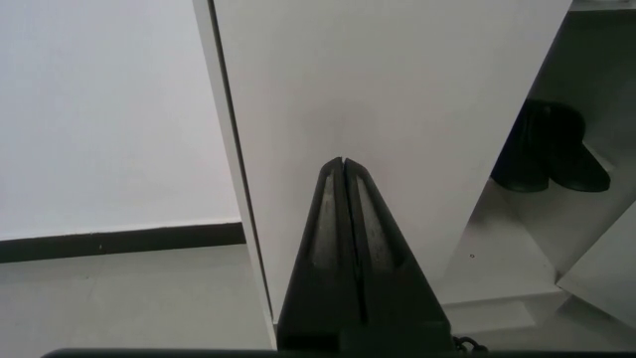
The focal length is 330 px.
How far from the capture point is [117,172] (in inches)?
22.12

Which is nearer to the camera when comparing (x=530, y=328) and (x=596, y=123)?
(x=596, y=123)

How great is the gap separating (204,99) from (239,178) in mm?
295

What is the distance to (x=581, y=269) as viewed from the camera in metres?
0.453

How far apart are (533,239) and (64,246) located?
888 mm

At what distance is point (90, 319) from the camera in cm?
59.1

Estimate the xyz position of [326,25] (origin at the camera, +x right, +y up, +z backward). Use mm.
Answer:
(7, 91, -188)

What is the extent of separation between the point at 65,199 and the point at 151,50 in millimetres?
345

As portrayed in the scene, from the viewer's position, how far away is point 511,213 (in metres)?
0.604

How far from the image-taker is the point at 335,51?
19.8cm

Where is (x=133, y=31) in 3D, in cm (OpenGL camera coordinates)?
(-23.8, 19.9, -42.6)

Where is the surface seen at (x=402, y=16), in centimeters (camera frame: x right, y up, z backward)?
(5.3, 10.0, -19.4)

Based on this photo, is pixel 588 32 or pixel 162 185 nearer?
pixel 588 32

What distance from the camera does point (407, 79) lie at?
0.218 meters

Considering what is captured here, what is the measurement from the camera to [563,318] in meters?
0.590

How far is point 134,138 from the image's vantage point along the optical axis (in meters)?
0.524

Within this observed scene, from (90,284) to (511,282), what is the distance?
2.489ft

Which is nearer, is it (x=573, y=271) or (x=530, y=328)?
(x=573, y=271)

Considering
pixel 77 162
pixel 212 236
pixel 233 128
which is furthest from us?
pixel 212 236

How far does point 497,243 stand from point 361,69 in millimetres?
484

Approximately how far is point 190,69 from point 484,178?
15.86 inches

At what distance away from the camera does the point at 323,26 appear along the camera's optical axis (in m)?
0.188

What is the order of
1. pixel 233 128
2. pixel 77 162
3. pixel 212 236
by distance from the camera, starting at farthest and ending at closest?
pixel 212 236, pixel 77 162, pixel 233 128
